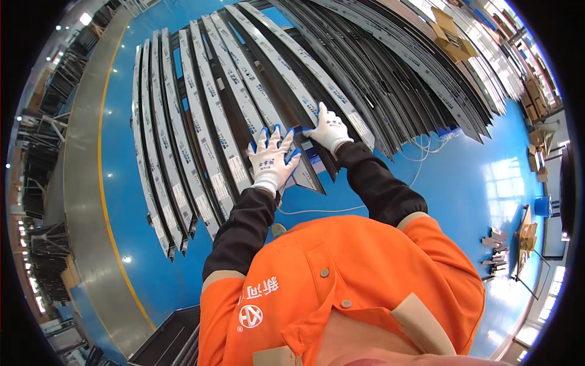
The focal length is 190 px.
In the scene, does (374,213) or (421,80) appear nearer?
(374,213)

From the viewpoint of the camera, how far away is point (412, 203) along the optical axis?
27.7cm

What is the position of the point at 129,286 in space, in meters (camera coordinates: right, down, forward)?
(-1.948, 1.159, 1.388)

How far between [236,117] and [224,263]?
0.453m

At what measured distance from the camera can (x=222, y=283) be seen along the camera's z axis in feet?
0.741

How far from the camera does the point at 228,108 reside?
0.560 meters

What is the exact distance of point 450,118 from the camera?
473 millimetres

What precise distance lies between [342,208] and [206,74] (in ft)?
4.415

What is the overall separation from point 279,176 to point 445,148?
186.4cm

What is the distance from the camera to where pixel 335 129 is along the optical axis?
0.439 meters

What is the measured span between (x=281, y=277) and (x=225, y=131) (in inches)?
17.05

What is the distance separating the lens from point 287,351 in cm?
11.2

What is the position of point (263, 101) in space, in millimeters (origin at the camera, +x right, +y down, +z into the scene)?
(-78, -257, 491)

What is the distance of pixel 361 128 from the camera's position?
0.476 metres

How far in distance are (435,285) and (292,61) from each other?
71.7 cm

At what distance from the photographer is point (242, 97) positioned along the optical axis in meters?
0.496

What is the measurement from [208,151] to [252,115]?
6.36 inches

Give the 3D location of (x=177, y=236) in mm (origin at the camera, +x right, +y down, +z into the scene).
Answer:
(-338, 136, 475)

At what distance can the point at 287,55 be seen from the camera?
55.4 centimetres
